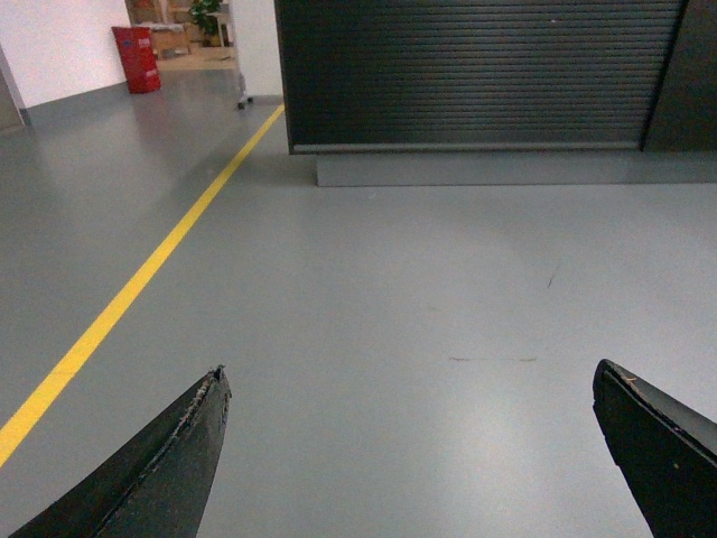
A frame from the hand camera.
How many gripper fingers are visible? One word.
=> Two
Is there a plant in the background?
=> Yes, there is.
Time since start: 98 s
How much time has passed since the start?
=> 98 seconds
Straight-line distance, the point at 573,120 to the spot at 472,72?
=> 0.42 m
If I'm looking through this camera, how far away is the point at 646,35?
=> 1.53 m
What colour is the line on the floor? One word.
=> Yellow
What margin of depth does the point at 580,99 have over the point at 197,407?
=> 1.53 m
Please report the distance between the lens and the spot at 472,72.
=> 1.58 m
